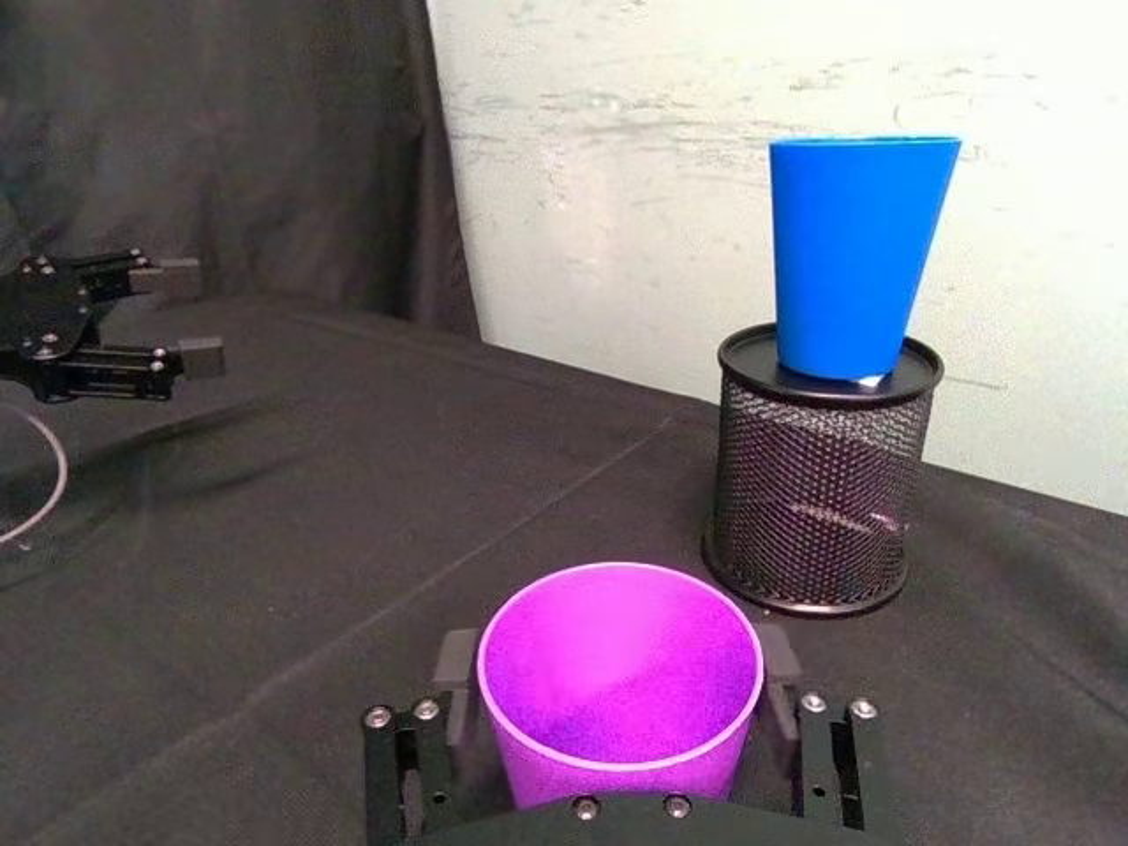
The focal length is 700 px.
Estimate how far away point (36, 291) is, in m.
0.322
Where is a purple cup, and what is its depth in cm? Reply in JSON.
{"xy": [621, 670], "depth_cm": 17.1}
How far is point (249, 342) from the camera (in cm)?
64.1
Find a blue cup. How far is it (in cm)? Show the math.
Position in the image: (855, 201)
Edge pixels: (865, 138), (865, 378)
Span in pixels = 378 - 138 = 240 px
Physical span ≈ 8.4 cm
Distance = focal length × physical span / span in pixels = 700 × 8.4 / 240 = 24.5 cm
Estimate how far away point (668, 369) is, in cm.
84.0
